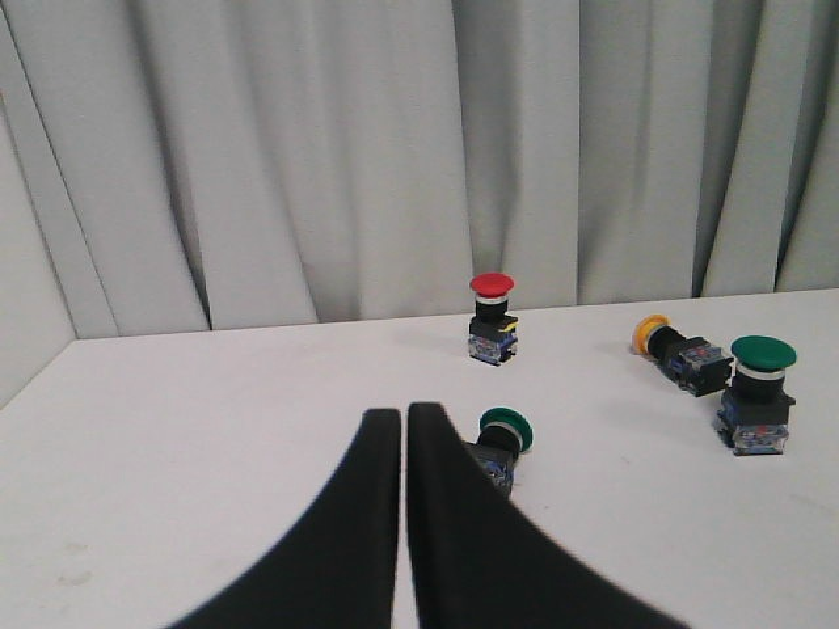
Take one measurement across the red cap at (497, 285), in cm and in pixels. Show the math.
Physical size ≈ 3.6 cm
Endpoints: (471, 285), (513, 285)
Apparent size = 513 - 471 = 42 px
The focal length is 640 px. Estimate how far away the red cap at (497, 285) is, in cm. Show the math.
Distance from the camera = focal length × physical size / apparent size = 640 × 3.6 / 42 = 54.9 cm
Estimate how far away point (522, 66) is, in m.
0.558
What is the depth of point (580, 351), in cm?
58.3
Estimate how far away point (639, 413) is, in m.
0.489
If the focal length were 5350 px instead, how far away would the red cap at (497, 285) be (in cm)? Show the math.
Distance from the camera = focal length × physical size / apparent size = 5350 × 3.6 / 42 = 458.6 cm
